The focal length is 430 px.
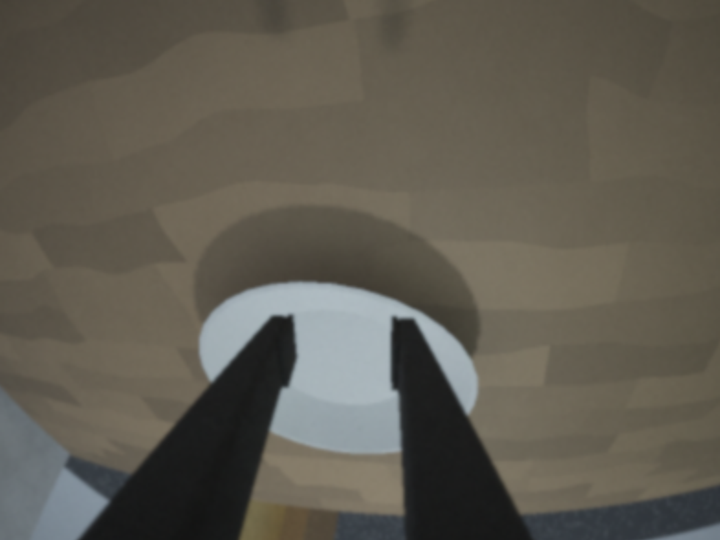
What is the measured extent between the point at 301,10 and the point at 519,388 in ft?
0.745

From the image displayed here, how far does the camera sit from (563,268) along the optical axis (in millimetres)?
180

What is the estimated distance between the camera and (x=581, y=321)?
0.651 feet

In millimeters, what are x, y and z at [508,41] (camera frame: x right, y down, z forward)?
(50, -77, 124)

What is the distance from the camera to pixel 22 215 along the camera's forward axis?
20.7cm

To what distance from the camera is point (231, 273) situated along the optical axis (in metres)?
0.211

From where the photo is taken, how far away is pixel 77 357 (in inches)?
11.87

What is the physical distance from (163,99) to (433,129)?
0.109 meters

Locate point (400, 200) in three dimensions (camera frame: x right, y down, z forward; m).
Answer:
(0.016, -0.028, 0.171)

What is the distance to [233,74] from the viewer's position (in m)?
0.145

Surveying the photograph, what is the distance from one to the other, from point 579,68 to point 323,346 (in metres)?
0.182

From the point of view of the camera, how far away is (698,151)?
0.432ft

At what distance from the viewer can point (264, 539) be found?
1.219 metres
